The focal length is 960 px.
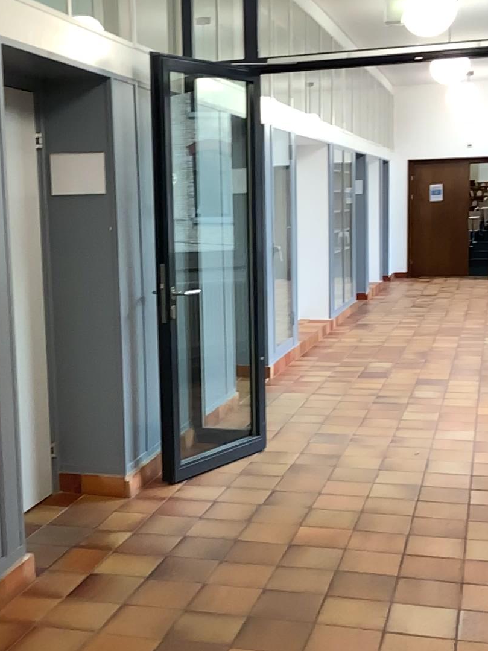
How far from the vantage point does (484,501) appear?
4.79m

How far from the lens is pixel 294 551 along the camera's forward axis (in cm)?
417

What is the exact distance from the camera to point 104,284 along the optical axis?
493 centimetres

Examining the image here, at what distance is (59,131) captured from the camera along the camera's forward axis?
4.75m

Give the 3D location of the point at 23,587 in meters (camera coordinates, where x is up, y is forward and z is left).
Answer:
(-1.04, 3.78, 0.87)

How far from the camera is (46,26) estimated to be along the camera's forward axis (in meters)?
3.94

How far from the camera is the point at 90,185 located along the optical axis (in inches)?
192

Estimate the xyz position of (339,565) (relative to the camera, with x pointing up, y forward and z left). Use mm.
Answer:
(-991, 4012, -395)

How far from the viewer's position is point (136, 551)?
13.7ft

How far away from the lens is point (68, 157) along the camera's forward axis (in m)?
4.81

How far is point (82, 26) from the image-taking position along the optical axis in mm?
4337
